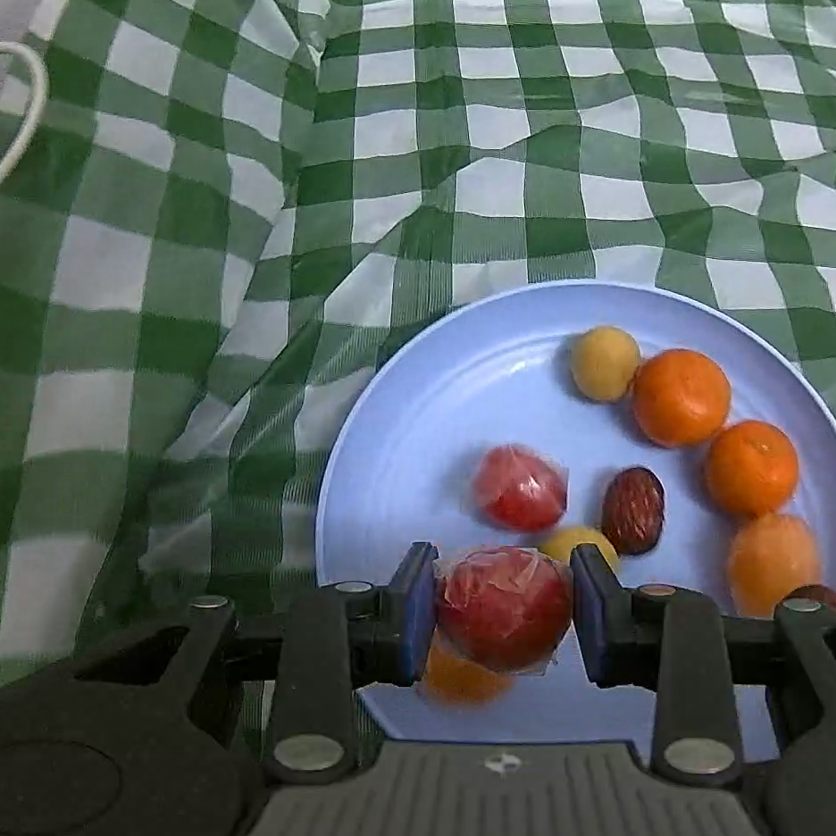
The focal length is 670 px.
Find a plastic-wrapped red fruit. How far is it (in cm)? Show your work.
Location: (520, 489)
Endpoints: (478, 469), (563, 511)
Size in the image = √((563 − 478)² + (511 − 469)²) = 95 px
True size ≈ 3.2 cm
Distance from the camera = focal length × true size / size in the image = 670 × 3.2 / 95 = 22.6 cm
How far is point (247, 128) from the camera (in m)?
0.268
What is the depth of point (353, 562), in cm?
21.2
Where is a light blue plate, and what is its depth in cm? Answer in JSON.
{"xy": [480, 380], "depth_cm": 25.4}
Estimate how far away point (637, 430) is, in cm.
25.4
